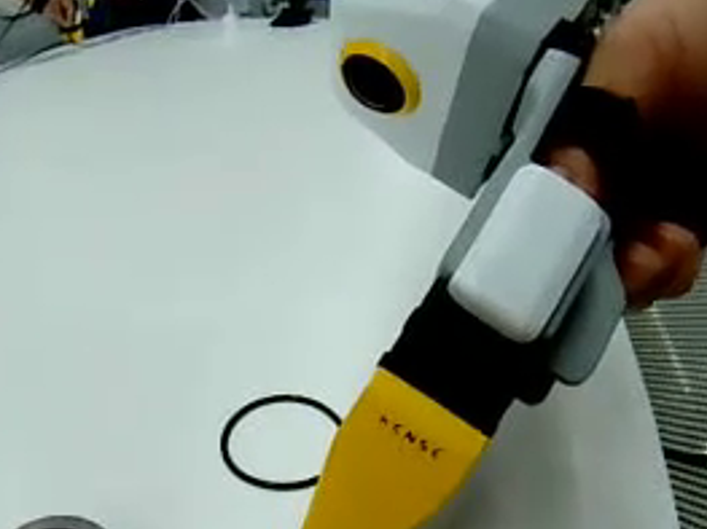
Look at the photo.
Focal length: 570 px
Quick one: depth of the spot at pixel 243,41? (in centimetres) Say it as you would aloud.
one hundred five centimetres
How far back from the lens is the spot at pixel 262,49? (in centimetres) Say it as you would aloud.
ninety-four centimetres
Find the depth of the spot at pixel 259,124. (in centimetres) Say it as you would aloud.
fifty-one centimetres
Which is the more faraway one, the spot at pixel 611,342 or the spot at pixel 581,232?
the spot at pixel 611,342
Does the spot at pixel 122,398 appear closer to the camera than the spot at pixel 447,81 in this picture? Answer yes or no.
no
Not the pixel distance, the real one: how far is the spot at pixel 611,342 from the spot at pixel 581,232? (in centimetres) Say it as you would aloud.
seventeen centimetres
What's the length of the vector from the spot at pixel 122,398 to the spot at pixel 243,41? (in centimetres) Say it as you would aloud.
ninety-nine centimetres
